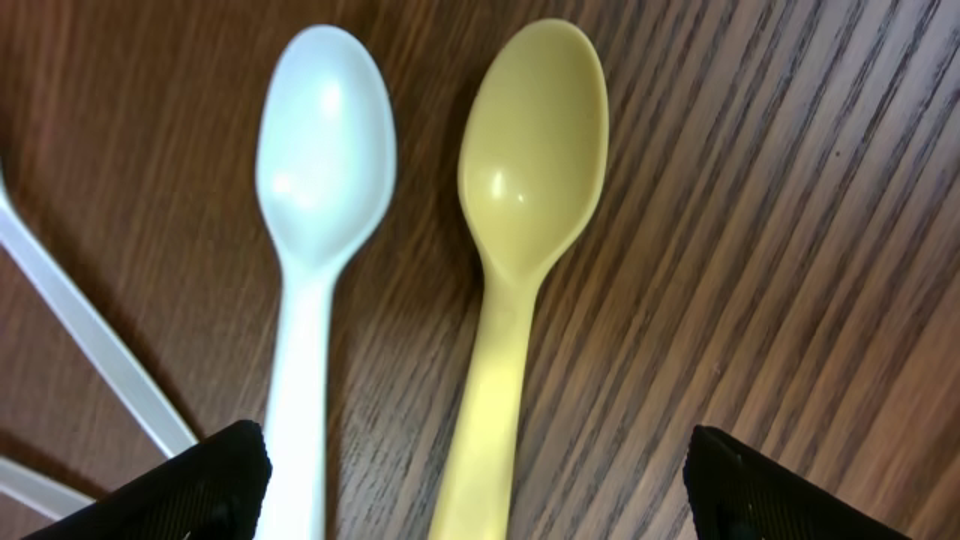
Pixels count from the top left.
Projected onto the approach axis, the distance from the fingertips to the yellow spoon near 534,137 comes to 4 cm.
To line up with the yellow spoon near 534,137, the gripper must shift right.
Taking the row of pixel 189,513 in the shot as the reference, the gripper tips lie above it.
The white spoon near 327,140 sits 7 cm from the gripper's fingertips.
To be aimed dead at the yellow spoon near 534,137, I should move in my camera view up.
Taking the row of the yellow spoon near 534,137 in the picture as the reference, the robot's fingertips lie below it.
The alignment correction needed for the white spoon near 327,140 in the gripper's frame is 3 cm to the left and 5 cm up.
